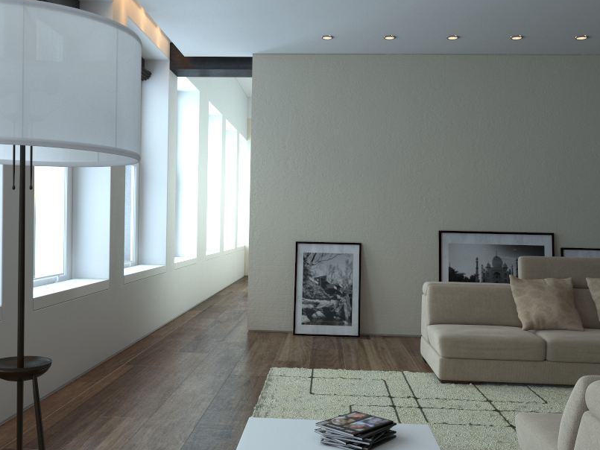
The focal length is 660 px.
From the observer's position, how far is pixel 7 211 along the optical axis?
12.2 ft

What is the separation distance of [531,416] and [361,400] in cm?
165

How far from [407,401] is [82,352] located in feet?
7.93

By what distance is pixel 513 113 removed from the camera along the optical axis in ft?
23.1

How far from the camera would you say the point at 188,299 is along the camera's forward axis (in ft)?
28.7

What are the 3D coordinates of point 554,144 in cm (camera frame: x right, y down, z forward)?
(265, -84, 701)

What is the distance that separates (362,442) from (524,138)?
5.00 metres

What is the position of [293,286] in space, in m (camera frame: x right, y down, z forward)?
(-0.07, 0.66, 7.12)

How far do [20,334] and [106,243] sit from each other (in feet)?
11.9

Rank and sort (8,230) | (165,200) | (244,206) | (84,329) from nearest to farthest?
(8,230) → (84,329) → (165,200) → (244,206)

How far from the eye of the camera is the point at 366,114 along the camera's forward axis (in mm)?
7092

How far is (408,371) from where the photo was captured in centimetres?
522

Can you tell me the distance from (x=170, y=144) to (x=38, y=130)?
598 cm

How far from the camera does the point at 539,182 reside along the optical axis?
23.0ft

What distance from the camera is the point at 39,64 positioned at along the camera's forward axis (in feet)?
5.51

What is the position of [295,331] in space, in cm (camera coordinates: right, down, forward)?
(-5, 112, 694)

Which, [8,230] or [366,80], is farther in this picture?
[366,80]

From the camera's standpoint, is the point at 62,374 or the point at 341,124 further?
the point at 341,124

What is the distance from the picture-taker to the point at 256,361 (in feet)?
18.3

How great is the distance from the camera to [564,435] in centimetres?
229

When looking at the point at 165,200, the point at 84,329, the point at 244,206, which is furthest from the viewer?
the point at 244,206

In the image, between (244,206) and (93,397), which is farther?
(244,206)

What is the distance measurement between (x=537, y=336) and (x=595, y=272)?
1.00 meters
